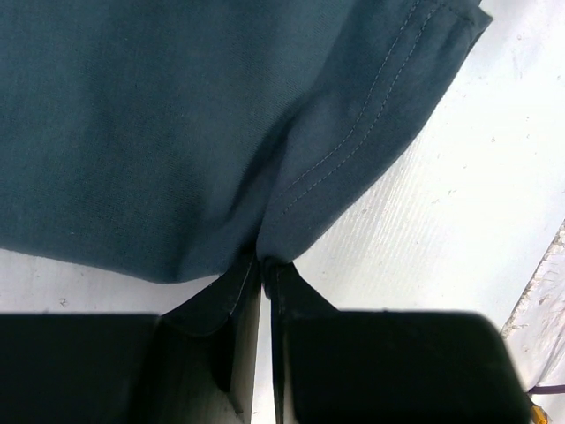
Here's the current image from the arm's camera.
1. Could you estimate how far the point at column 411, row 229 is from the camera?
Maybe 18.7 cm.
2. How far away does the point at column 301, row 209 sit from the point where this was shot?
Estimated at 14.7 cm.
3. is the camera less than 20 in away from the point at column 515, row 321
yes
